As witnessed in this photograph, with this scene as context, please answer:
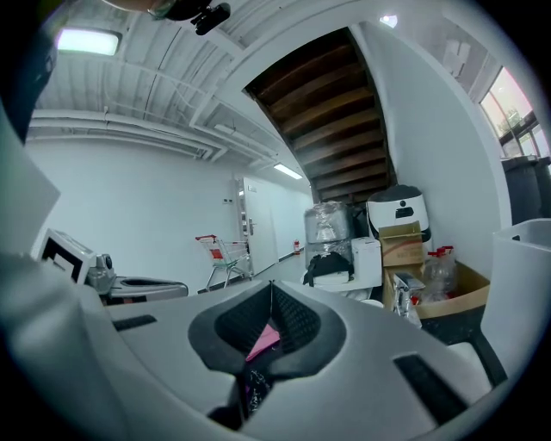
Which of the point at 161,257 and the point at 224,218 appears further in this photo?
the point at 224,218

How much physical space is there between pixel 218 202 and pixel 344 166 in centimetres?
212.7

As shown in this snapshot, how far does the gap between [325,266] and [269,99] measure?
6.212 ft

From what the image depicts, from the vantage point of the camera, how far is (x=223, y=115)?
1551mm

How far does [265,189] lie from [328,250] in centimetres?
230.1

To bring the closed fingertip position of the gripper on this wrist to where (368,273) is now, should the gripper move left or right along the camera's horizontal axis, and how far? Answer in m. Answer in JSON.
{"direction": "right", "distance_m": 0.685}

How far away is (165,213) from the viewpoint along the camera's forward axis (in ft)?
4.842

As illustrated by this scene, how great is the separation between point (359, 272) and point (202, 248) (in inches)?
78.54

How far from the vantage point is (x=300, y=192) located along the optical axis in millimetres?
4856

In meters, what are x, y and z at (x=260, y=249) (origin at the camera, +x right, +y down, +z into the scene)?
(-0.284, 0.668, 2.655)

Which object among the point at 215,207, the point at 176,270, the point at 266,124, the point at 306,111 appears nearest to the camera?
the point at 306,111

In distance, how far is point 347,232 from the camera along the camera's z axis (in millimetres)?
1250

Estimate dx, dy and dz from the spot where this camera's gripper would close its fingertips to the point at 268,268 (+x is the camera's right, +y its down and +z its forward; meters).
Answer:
(-0.123, 1.085, 2.676)

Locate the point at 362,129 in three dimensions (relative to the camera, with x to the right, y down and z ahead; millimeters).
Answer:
(1120, -1118, 1277)

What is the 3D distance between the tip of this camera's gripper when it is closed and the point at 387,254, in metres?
1.054

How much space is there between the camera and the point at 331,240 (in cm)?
127.0

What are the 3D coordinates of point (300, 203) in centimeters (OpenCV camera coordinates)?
(94.4, -49.7, 463.0)

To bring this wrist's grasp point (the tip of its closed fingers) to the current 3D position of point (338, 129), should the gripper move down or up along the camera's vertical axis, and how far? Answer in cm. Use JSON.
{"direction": "up", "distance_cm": 111.4}

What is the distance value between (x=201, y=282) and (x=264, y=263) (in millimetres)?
1350

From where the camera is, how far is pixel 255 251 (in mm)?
2515

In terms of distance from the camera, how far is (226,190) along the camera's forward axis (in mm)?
2339

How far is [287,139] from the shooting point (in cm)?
158.9

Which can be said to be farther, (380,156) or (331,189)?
(331,189)

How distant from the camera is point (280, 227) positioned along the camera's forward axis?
11.352ft

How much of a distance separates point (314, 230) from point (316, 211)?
0.688 feet

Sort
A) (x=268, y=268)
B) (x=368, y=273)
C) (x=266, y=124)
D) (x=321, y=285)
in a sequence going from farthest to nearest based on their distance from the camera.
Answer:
1. (x=268, y=268)
2. (x=266, y=124)
3. (x=321, y=285)
4. (x=368, y=273)

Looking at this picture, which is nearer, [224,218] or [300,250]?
[224,218]
